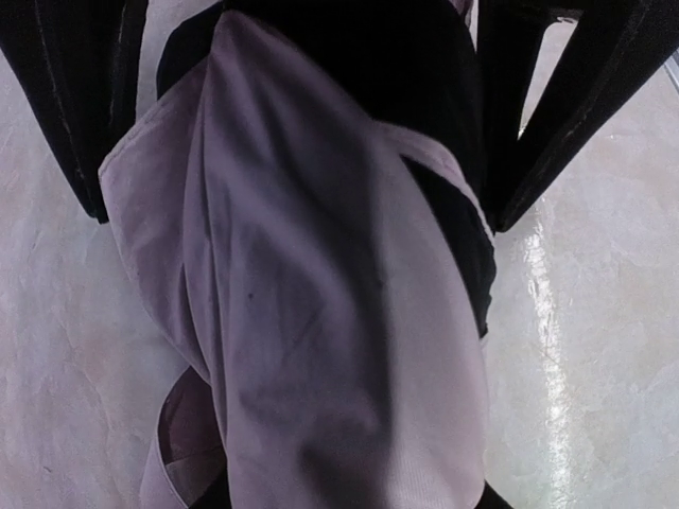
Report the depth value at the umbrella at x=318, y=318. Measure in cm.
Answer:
About 5.4 cm.
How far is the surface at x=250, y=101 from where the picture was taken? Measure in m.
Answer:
Close to 0.062 m.
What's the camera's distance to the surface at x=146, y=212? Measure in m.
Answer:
0.075 m from the camera.
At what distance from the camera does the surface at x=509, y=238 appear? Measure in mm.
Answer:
108 mm.
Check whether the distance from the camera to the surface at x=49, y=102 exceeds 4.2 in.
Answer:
no
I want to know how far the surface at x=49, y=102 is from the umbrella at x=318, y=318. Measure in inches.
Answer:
Straight line: 2.6 in.
